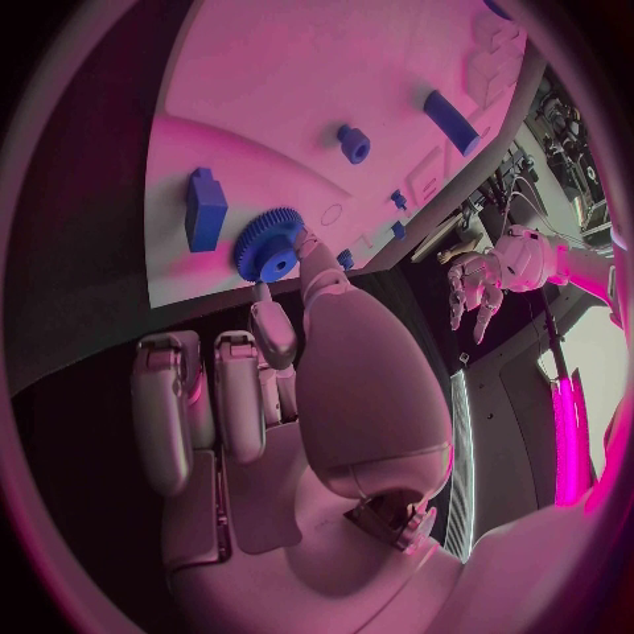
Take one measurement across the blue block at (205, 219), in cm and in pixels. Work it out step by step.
Actual size ≈ 3.1 cm
Edge pixels: (203, 251), (209, 169)
Size in the image = √((209 - 203)² + (251 - 169)²) = 82 px
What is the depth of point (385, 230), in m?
0.27
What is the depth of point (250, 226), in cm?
10.7
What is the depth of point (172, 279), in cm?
9.9
